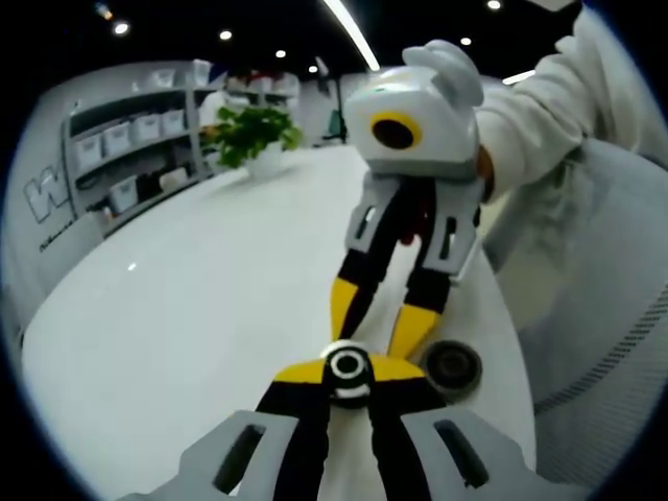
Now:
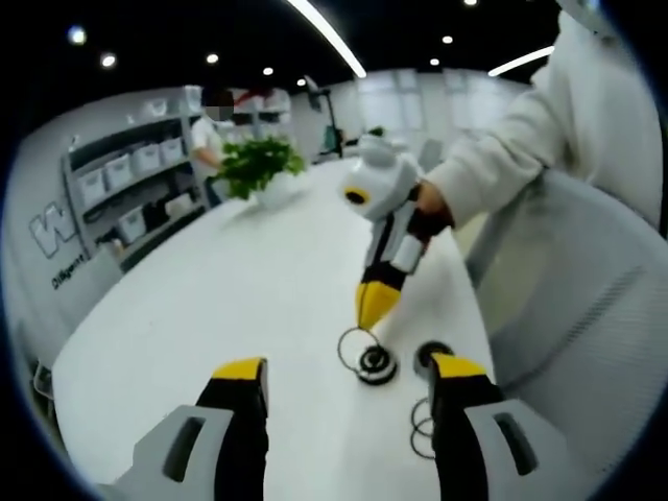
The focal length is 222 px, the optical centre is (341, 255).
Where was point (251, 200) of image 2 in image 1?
[241, 170]
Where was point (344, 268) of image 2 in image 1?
[331, 240]
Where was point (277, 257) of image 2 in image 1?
[253, 224]
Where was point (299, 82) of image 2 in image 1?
[310, 69]
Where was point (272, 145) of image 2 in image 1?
[270, 112]
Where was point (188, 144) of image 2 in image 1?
[190, 117]
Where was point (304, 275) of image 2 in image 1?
[279, 244]
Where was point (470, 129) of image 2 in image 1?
hidden
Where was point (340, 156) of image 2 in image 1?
[344, 142]
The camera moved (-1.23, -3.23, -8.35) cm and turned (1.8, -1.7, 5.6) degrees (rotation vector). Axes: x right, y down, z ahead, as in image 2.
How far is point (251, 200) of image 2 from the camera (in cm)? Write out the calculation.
Match in image 1: (241, 170)
Lens distortion: too large to triangulate
Depth ≈ 105.3 cm
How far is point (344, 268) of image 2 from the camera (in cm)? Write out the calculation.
Match in image 1: (331, 240)
Lens distortion: small
With the camera's turn undone = (331, 240) rotated by (-1.8, 1.7, -5.6) degrees = (337, 248)
Parallax in y = 248 − 268 = -20 px
Pixels from centre = 248 − 255 = -7 px
Depth = (focal length × move down − pixels from centre × move ahead) ÷ parallax = (222 × (-3.23) − (-7) × (-8.35)) ÷ (-20) = (-717.06 − 58.45) ÷ (-20) = -775.51 ÷ (-20) = 38.8 cm
